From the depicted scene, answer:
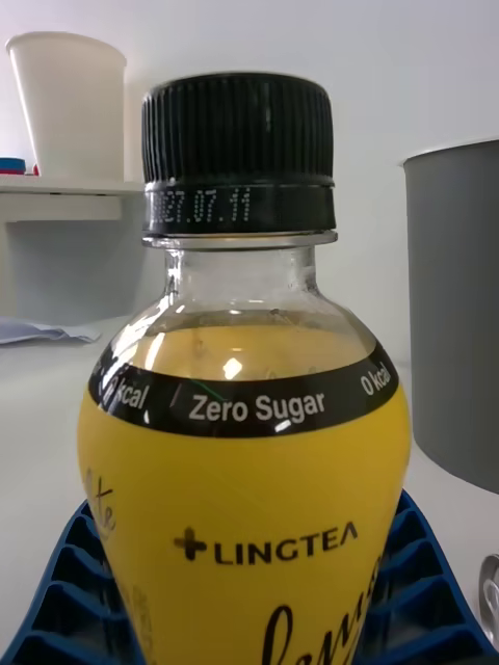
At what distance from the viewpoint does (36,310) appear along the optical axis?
868 mm

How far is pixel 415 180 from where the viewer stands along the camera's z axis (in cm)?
28.1

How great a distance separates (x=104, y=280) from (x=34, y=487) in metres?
0.655

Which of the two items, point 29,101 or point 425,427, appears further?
point 29,101

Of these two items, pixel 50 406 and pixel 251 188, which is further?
pixel 50 406

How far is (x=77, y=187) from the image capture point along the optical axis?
0.742m

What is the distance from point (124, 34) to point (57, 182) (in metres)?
0.293

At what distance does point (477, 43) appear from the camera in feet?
1.263

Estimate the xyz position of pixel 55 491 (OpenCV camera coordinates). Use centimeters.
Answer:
(-14.2, 11.7, 29.9)

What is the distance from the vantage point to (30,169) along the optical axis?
2.756ft

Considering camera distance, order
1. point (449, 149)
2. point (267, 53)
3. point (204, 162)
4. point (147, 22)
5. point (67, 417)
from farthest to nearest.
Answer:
point (147, 22) > point (267, 53) > point (67, 417) > point (449, 149) > point (204, 162)

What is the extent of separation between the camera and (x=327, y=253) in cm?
56.7

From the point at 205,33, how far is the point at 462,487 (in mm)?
685

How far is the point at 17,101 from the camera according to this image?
0.783 metres

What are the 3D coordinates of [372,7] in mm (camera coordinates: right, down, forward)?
(136, -356, 440)

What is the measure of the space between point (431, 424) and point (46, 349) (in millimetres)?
578

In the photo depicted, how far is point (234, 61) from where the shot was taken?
1.934 ft

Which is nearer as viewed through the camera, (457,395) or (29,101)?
(457,395)

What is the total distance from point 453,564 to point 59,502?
256 millimetres

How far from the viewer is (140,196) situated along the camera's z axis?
82.8 cm

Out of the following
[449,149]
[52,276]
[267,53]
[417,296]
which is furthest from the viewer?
[52,276]

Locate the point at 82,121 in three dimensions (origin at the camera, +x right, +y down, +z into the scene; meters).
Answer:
(-0.300, -0.386, 0.733)

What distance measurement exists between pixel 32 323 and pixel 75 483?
460 millimetres
